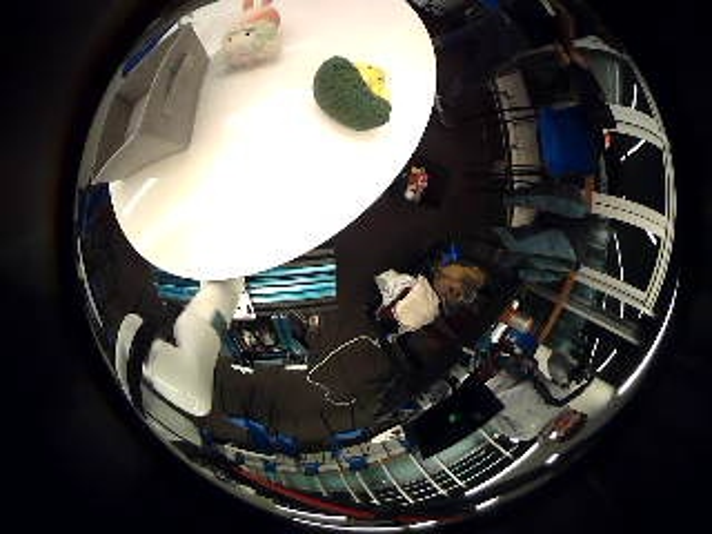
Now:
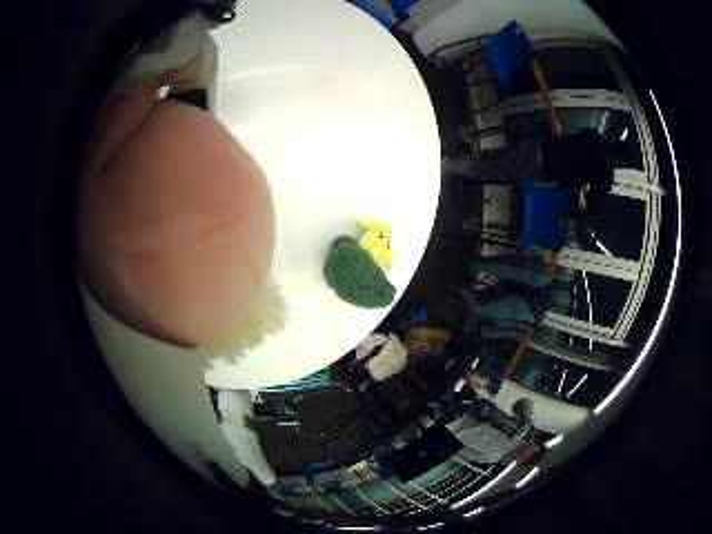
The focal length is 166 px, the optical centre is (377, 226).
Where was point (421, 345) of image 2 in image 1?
[453, 287]
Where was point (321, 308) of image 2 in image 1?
[318, 145]
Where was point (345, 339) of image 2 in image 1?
[348, 196]
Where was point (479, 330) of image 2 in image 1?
[516, 273]
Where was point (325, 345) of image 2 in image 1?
[323, 202]
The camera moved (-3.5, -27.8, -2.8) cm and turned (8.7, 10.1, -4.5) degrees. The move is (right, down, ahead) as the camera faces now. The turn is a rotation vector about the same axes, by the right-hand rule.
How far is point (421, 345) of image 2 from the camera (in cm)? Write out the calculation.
Match in image 1: (453, 287)
Lens distortion: too large to triangulate
Depth ≈ 96.2 cm
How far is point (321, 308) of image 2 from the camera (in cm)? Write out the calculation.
Match in image 1: (318, 145)
Lens distortion: too large to triangulate
Depth ≈ 30.2 cm
